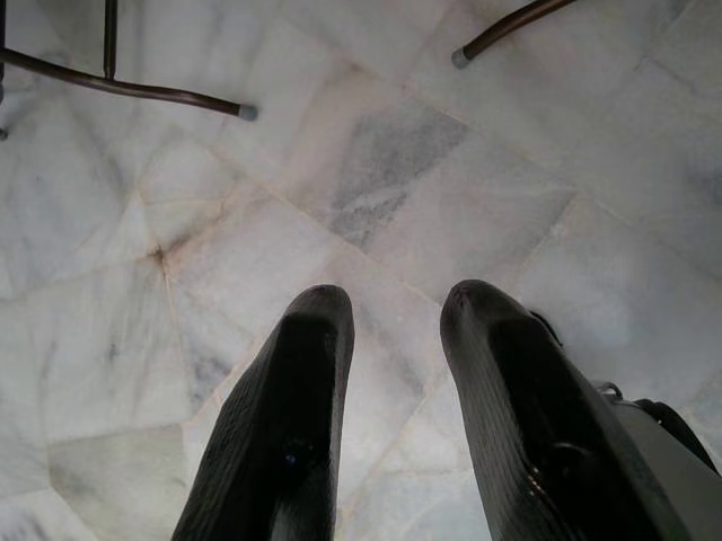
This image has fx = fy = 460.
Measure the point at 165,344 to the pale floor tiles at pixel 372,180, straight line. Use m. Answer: 0.495m.
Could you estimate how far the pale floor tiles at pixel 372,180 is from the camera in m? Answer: 0.748m.
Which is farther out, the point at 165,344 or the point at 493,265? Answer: The point at 165,344.
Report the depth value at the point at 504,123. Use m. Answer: 0.689m.
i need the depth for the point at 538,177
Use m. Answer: 0.670m.
